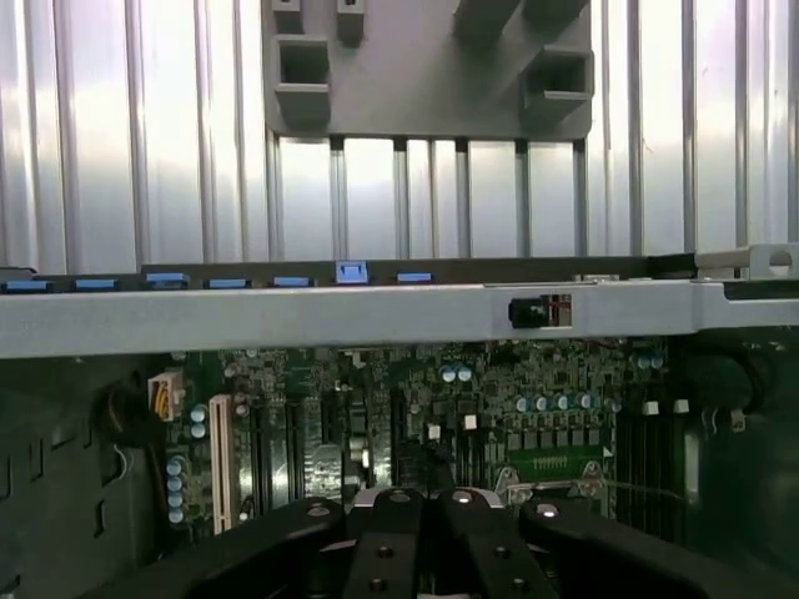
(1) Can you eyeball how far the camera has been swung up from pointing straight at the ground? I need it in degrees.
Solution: 7 degrees.
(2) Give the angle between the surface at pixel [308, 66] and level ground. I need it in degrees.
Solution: 69 degrees.
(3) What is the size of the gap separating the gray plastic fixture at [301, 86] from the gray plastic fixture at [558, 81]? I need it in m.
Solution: 0.117 m.
